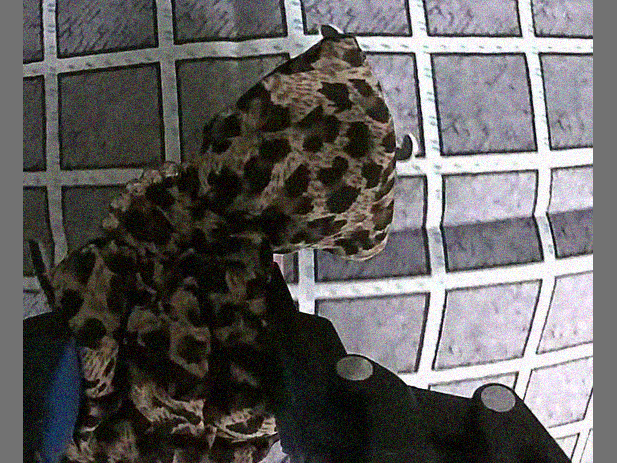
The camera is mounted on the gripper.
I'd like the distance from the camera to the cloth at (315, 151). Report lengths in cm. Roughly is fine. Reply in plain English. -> 10cm, roughly.
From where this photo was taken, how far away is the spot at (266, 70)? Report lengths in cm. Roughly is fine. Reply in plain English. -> 14cm from the camera.
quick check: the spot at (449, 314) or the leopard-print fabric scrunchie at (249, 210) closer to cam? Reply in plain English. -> Looks like the leopard-print fabric scrunchie at (249, 210).
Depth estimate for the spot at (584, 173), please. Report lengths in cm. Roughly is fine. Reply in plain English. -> 15cm or so.
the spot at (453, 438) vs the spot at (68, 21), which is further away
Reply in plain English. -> It's the spot at (68, 21).
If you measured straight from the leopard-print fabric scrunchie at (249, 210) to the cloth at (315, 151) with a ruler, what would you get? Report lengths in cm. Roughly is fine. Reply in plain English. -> 2cm or so.
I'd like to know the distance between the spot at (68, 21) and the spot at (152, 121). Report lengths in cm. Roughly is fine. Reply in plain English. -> They're about 5cm apart.
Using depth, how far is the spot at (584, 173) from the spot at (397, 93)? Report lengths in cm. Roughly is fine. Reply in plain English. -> Somewhere around 8cm.
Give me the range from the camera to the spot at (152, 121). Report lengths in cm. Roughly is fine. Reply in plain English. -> Depth: 14cm.
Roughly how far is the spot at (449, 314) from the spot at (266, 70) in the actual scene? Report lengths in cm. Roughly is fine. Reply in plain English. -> Straight line: 10cm.
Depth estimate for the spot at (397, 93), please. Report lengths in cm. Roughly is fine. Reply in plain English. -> Its depth is about 15cm.
